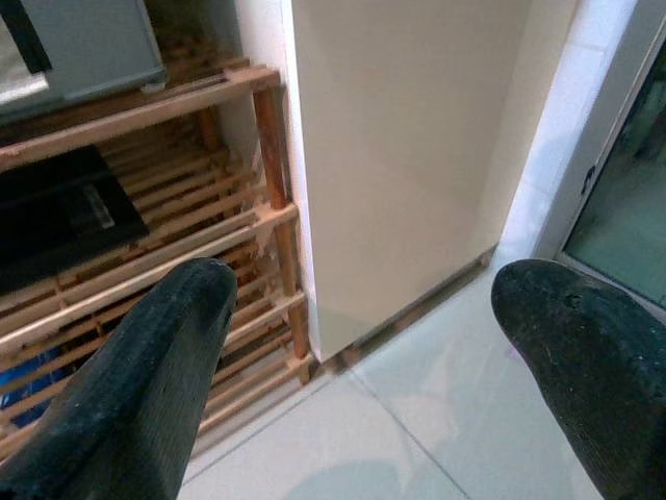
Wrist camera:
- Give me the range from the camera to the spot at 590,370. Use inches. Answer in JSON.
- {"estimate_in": 2.8}
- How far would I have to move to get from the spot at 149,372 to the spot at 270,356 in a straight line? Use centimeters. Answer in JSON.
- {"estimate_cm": 82.3}
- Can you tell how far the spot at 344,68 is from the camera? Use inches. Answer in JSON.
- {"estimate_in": 17.7}
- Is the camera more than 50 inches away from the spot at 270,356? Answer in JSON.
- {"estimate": false}
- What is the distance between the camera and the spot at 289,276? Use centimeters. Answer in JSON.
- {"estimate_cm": 65.4}
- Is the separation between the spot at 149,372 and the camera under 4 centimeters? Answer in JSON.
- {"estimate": false}
